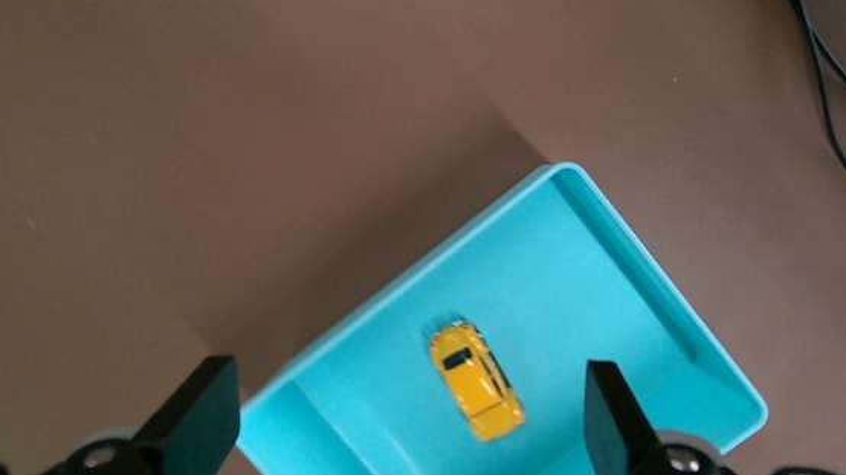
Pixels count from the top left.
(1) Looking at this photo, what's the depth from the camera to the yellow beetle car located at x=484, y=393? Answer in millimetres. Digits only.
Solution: 488
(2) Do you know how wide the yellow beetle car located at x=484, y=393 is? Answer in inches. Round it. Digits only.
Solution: 2
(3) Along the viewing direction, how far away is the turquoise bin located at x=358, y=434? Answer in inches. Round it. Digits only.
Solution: 21
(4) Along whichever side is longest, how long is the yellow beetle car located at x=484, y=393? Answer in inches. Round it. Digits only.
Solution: 4
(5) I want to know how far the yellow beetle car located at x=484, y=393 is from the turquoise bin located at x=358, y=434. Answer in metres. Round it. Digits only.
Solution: 0.13
